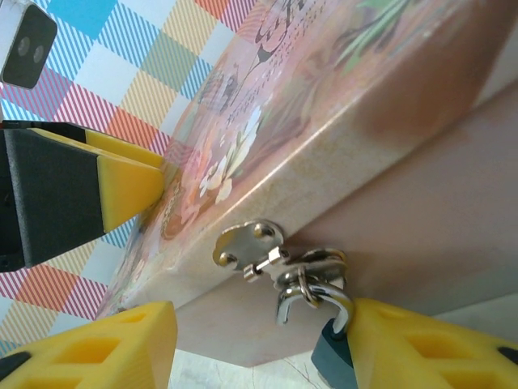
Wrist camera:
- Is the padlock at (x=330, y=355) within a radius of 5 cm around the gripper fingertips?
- Yes
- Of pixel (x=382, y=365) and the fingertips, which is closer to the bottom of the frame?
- Pixel (x=382, y=365)
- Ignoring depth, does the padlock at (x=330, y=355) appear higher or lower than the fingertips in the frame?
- Lower
